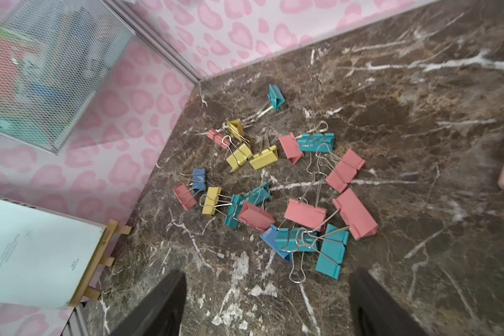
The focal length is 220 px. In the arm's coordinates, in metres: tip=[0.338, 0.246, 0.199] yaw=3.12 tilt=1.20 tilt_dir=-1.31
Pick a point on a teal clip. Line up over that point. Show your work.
Teal clip: pixel (310, 142)
Where the gripper would land: (374, 312)
Offset right in the image: about -0.025 m
Offset up in the image: about 0.192 m
Image right, in the arm's axes = (cos(yaw), sin(yaw)) = (cos(3.12), sin(3.12)) = (-1.000, 0.022)
Image up, in the arm's axes = (-sin(yaw), cos(yaw)) = (-0.022, -1.000)
Move = offset right * image right + offset up * image up = -0.025 * (-1.000, 0.022) + 0.192 * (-0.022, -1.000) = (0.021, -0.193) m
Goal = tip + move = (0.338, 0.246) + (0.021, -0.193) = (0.359, 0.053) m
Length of the move = sqrt(0.021^2 + (-0.193)^2) = 0.194 m
Lined up before moving (within 0.02 m)? 0.194 >= 0.02, so no
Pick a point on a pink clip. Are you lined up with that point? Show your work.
Pink clip: pixel (357, 217)
Where the gripper would land: (374, 312)
Offset right in the image: about 0.010 m, ignoring height (the point only appears left of the landing spot because of the viewpoint)
Offset up in the image: about 0.082 m
Image right, in the arm's axes = (cos(yaw), sin(yaw)) = (cos(3.12), sin(3.12)) = (-1.000, 0.022)
Image up, in the arm's axes = (-sin(yaw), cos(yaw)) = (-0.022, -1.000)
Move = offset right * image right + offset up * image up = 0.010 * (-1.000, 0.022) + 0.082 * (-0.022, -1.000) = (-0.012, -0.082) m
Goal = tip + move = (0.338, 0.246) + (-0.012, -0.082) = (0.326, 0.164) m
Length of the move = sqrt((-0.012)^2 + (-0.082)^2) = 0.083 m
Lined up (within 0.02 m)? 0.083 >= 0.02, so no
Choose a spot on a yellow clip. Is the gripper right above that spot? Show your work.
Yellow clip: pixel (267, 156)
Where the gripper would land: (374, 312)
Offset right in the image: about -0.112 m
Offset up in the image: about 0.215 m
Image right, in the arm's axes = (cos(yaw), sin(yaw)) = (cos(3.12), sin(3.12)) = (-1.000, 0.022)
Image up, in the arm's axes = (-sin(yaw), cos(yaw)) = (-0.022, -1.000)
Move = offset right * image right + offset up * image up = -0.112 * (-1.000, 0.022) + 0.215 * (-0.022, -1.000) = (0.107, -0.217) m
Goal = tip + move = (0.338, 0.246) + (0.107, -0.217) = (0.445, 0.029) m
Length of the move = sqrt(0.107^2 + (-0.217)^2) = 0.242 m
Lined up (within 0.02 m)? 0.242 >= 0.02, so no
